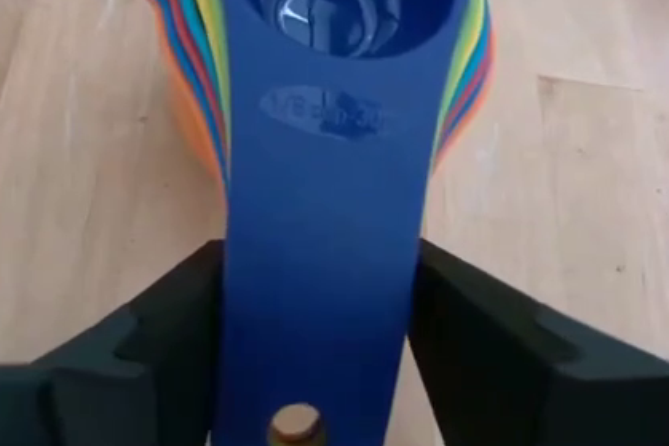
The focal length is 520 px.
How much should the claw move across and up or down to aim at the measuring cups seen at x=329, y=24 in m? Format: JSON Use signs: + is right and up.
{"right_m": 0.004, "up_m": 0.047}
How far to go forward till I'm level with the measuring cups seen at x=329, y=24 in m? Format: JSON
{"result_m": 0.014}
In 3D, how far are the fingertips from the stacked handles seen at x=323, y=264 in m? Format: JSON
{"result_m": 0.025}
